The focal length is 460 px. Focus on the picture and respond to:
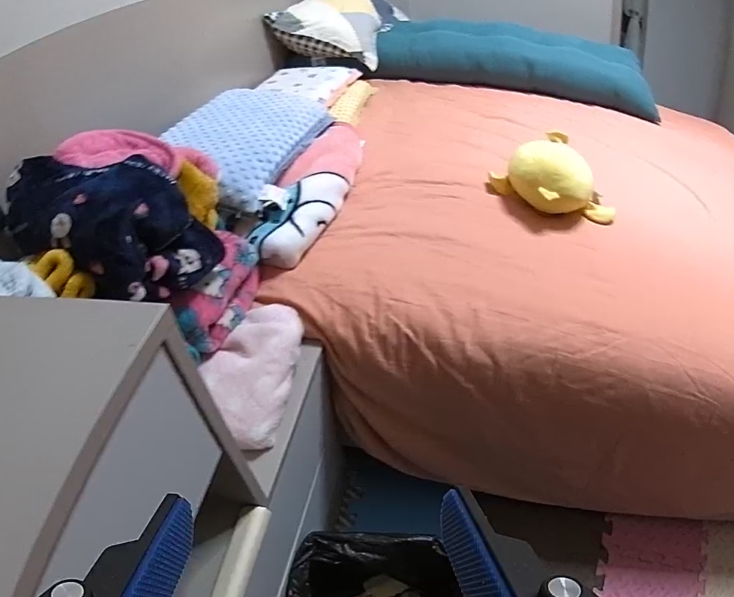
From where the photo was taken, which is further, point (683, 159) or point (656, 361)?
point (683, 159)

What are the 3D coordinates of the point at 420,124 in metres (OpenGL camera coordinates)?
(0.157, 0.498, -1.243)

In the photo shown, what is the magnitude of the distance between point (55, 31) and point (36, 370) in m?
0.729

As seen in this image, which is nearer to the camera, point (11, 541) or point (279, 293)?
point (11, 541)

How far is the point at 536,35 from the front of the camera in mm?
1574

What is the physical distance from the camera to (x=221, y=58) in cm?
119.8

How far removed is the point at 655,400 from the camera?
621 millimetres

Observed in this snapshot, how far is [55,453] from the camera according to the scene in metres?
0.214

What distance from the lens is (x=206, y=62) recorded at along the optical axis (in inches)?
44.44

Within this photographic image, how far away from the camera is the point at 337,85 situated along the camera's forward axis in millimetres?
1315

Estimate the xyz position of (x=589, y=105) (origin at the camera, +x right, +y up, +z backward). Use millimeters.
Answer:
(831, 748, -1474)

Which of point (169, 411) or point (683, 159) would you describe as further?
point (683, 159)

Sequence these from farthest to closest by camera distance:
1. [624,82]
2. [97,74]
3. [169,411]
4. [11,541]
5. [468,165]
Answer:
[624,82], [468,165], [97,74], [169,411], [11,541]

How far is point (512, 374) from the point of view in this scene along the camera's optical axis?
66.2cm

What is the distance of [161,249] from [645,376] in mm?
721

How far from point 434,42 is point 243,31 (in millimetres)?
685

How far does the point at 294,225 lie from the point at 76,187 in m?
0.357

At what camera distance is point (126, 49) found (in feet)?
2.645

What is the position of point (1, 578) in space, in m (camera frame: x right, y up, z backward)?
(-0.193, -0.140, -0.152)

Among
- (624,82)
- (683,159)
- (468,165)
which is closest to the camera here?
(468,165)

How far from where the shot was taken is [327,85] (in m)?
1.298

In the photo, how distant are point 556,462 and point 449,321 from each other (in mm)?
333

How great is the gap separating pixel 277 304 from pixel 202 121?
0.463 meters
